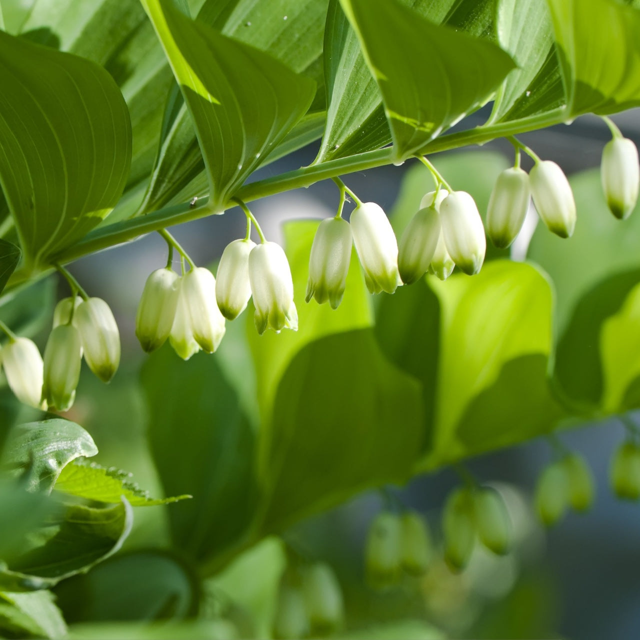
Of the drooping flower bell at 420,239 and the dark green leaf at 200,451, the lower depth value goes to the drooping flower bell.
To fit around the drooping flower bell at 420,239, the fingers should spread 0.007 m.
The true length of the drooping flower bell at 420,239, not its pixel size, is 0.018 m.
Taking depth into account, the dark green leaf at 200,451 and the drooping flower bell at 420,239 are 0.110 m apart.
In this image, the depth of the broad green leaf at 308,318 is roughly 0.258 m.
